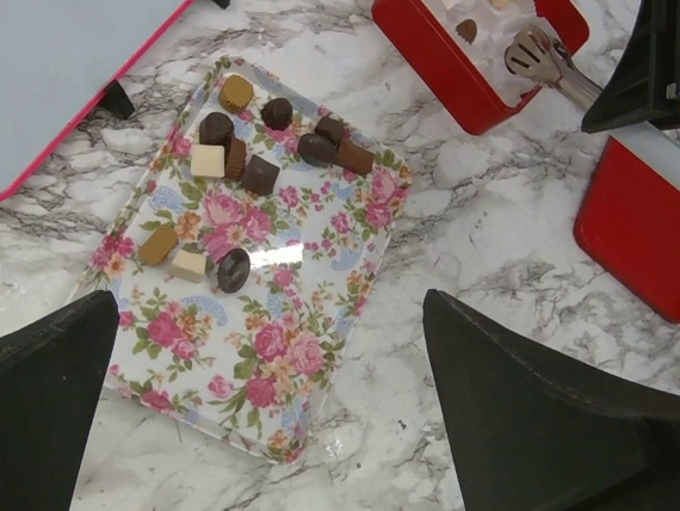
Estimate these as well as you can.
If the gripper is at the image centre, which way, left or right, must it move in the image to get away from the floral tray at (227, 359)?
right
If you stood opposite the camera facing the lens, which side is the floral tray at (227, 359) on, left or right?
right
